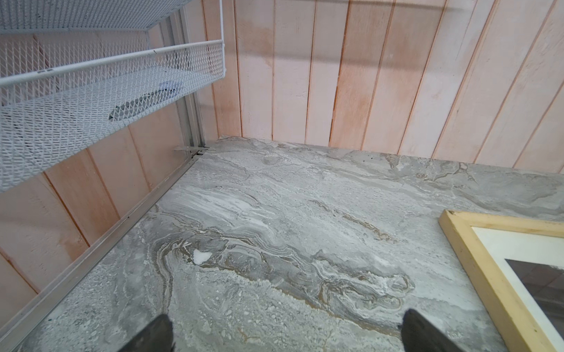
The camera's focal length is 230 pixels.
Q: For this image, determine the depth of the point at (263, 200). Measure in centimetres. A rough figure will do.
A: ~34 centimetres
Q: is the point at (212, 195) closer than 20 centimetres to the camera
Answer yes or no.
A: no
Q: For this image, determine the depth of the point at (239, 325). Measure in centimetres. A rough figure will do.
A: ~20 centimetres
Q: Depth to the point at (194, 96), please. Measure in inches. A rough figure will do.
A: ~19 inches
